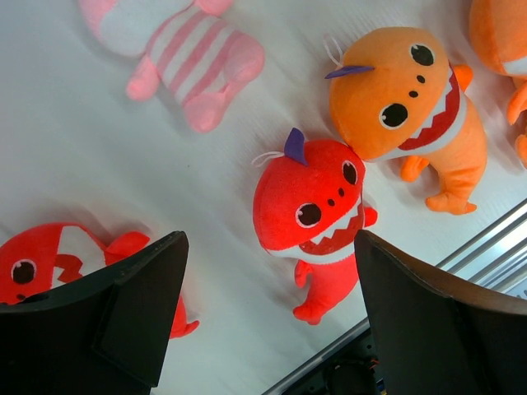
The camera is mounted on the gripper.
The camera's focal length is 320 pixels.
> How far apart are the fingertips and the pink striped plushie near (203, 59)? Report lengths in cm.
20 cm
